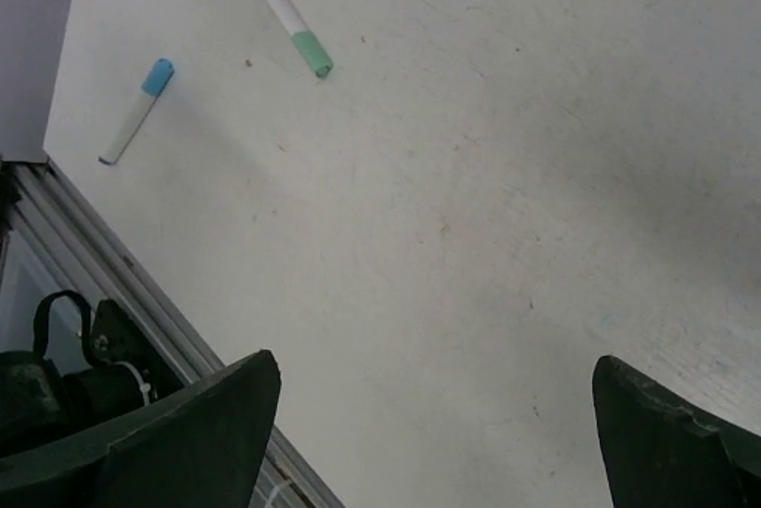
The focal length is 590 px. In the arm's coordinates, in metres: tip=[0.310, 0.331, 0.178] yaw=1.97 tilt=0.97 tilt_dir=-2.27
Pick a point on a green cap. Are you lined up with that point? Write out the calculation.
Green cap: at (305, 42)
Where the gripper would land if lowered straight down: (631, 320)
Gap right in the image ≈ -0.202 m
Gap up in the image ≈ 0.164 m
Image right, in the arm's axes = (cos(yaw), sin(yaw)) = (cos(1.97), sin(1.97)) = (-0.389, 0.921)
Image up, in the arm's axes = (-sin(yaw), cos(yaw)) = (-0.921, -0.389)
Move = gap right * image right + gap up * image up = -0.202 * (-0.389, 0.921) + 0.164 * (-0.921, -0.389) = (-0.072, -0.250) m
Target = tip + move = (0.310, 0.331) + (-0.072, -0.250) = (0.238, 0.081) m
Length of the move = sqrt((-0.072)^2 + (-0.250)^2) = 0.260 m
Lined up (within 0.02 m)? 0.260 >= 0.02, so no
